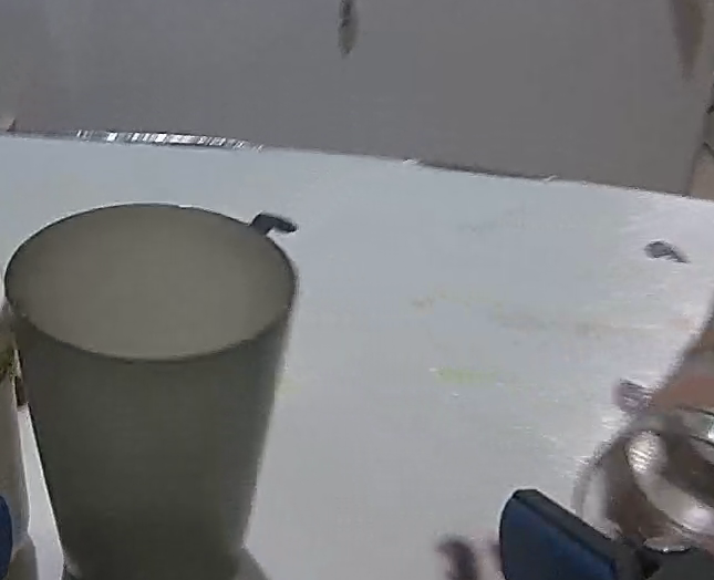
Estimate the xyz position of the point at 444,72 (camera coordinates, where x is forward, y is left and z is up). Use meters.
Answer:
(1.126, -0.126, 0.303)

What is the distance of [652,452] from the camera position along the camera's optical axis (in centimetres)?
27.2

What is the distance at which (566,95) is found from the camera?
3.774 ft

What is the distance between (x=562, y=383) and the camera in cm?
37.4

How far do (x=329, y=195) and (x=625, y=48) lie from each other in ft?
2.596

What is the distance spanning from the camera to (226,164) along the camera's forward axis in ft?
1.715

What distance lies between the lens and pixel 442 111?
1.155m

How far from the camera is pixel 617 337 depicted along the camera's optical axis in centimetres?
41.3

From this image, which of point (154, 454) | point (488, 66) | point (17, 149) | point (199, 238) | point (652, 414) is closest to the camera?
point (154, 454)

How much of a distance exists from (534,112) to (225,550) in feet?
3.378

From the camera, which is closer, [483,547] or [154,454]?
[154,454]

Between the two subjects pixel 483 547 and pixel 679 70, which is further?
pixel 679 70

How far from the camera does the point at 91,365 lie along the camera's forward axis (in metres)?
0.177

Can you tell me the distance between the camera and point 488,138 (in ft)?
3.871

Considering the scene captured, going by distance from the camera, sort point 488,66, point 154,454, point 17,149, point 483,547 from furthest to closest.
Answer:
point 488,66 → point 17,149 → point 483,547 → point 154,454

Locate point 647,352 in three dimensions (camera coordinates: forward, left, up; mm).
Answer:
(404, -149, -31)

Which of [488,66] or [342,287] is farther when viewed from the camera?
[488,66]

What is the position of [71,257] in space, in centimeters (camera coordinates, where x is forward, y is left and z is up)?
(21.8, 7.8, 0.9)

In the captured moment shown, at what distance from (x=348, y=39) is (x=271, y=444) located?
87.8 cm

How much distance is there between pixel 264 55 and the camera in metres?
1.100

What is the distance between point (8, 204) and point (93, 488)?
294 mm

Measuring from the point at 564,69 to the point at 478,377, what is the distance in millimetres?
872

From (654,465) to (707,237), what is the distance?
12.28 inches
